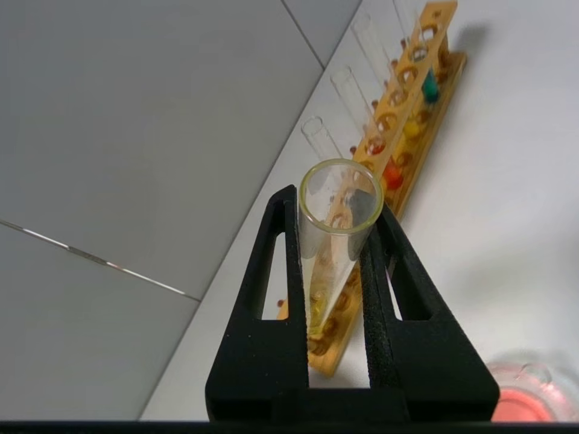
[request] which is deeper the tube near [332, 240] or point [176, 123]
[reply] Looks like point [176, 123].
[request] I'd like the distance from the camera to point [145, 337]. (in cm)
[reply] 48.4cm from the camera.
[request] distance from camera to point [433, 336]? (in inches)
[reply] Its depth is about 3.0in.
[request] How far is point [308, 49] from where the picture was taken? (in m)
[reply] Close to 0.576m.
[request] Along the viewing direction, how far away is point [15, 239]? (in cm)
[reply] Its depth is about 35.1cm.
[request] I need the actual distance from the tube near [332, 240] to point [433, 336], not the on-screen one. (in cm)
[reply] That's roughly 3.9cm.
